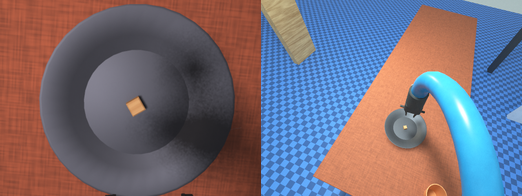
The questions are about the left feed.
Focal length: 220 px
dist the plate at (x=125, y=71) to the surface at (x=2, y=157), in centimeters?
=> About 20.1 cm
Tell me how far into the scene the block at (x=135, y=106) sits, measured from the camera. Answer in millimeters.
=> About 271 mm
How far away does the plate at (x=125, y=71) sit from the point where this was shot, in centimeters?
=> About 28.4 cm
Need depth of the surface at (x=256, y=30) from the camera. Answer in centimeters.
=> About 28.6 cm
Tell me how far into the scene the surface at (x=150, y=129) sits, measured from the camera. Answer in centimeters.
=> About 29.3 cm
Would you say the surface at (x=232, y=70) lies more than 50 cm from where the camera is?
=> No
